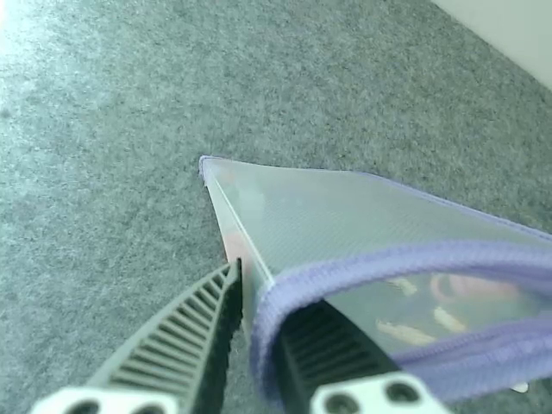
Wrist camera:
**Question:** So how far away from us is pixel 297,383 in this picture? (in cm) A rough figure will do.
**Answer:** I'd estimate 9 cm.

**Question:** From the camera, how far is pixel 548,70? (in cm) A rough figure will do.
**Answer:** I'd estimate 42 cm.

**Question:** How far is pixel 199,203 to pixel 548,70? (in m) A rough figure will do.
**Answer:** ~0.41 m

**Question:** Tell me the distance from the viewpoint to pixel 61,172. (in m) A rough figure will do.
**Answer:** 0.26 m from the camera.

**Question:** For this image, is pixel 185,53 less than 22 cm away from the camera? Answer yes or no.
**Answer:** no

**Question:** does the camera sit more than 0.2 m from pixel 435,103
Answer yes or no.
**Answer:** yes

